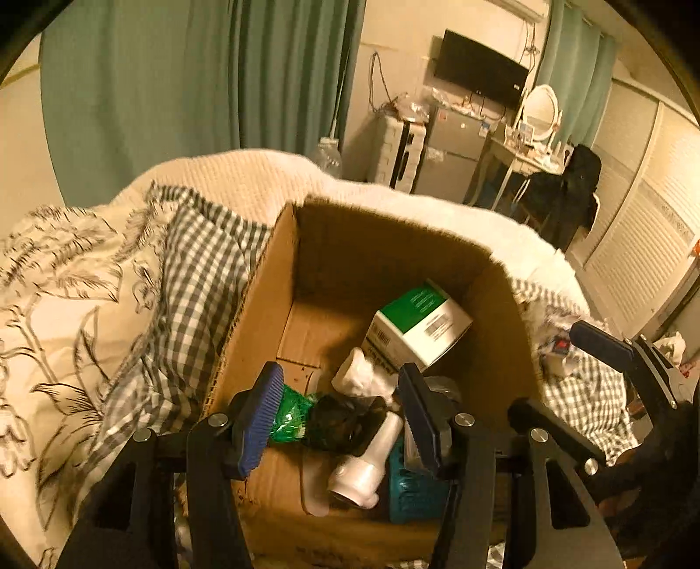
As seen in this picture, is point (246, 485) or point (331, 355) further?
point (331, 355)

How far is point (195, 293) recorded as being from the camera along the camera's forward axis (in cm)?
27.1

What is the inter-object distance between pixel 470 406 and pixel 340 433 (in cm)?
13.9

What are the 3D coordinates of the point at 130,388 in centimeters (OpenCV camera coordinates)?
(-21.2, 9.0, 20.2)

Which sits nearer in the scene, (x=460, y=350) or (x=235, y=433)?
(x=235, y=433)

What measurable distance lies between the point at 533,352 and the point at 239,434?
0.220 m

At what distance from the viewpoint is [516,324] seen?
0.205 metres

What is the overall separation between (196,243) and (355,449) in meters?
0.311

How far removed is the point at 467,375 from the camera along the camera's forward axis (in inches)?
10.48

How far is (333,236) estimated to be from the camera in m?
0.277

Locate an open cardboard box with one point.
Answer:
(263, 315)

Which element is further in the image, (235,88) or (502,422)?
(235,88)

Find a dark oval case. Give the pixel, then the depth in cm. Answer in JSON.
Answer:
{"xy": [337, 423], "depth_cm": 22.1}

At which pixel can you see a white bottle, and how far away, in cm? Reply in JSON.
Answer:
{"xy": [368, 464], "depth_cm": 20.1}

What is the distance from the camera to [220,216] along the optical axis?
1.248ft

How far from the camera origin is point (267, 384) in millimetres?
101

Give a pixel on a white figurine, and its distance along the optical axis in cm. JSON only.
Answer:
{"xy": [359, 377], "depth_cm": 24.8}

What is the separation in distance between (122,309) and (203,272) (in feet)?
0.409

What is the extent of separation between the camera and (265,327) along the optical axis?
0.221 metres

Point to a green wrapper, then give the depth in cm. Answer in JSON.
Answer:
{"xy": [291, 416], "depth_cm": 21.9}

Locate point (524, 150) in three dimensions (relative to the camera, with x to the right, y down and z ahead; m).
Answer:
(1.375, -1.109, 1.420)

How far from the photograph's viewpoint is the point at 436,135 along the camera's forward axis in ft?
4.544
